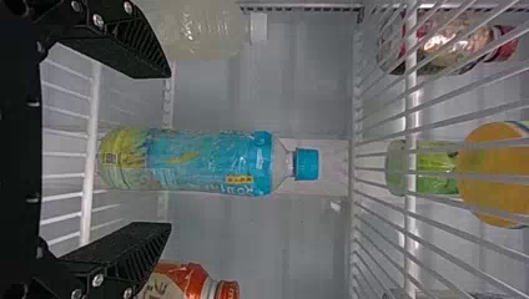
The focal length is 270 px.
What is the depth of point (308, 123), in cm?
41.4
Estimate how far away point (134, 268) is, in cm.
12.8
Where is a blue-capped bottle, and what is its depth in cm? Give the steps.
Position in the image: (200, 162)
Endpoints: (97, 160), (318, 165)
Span in pixels = sqrt((318 - 97)^2 + (165 - 160)^2) = 221 px
Actual span ≈ 20.2 cm
Distance = focal length * actual span / span in pixels = 270 * 20.2 / 221 = 24.7 cm
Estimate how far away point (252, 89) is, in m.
0.421
